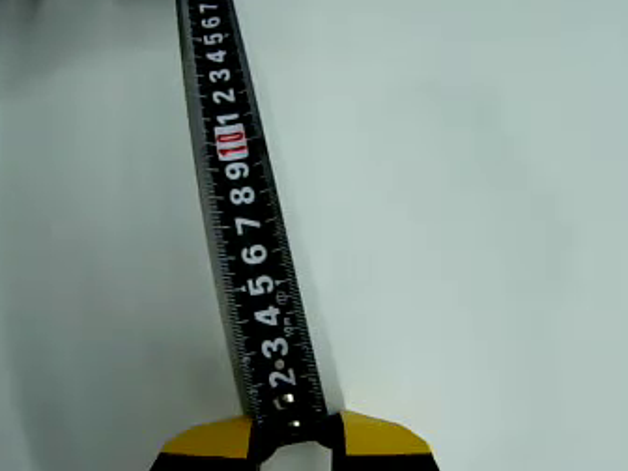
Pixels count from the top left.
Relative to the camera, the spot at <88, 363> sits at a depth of 0.13m.
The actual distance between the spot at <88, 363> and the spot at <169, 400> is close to 0.03m.
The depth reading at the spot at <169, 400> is 0.13m.
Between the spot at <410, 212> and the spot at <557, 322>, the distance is 0.08m.
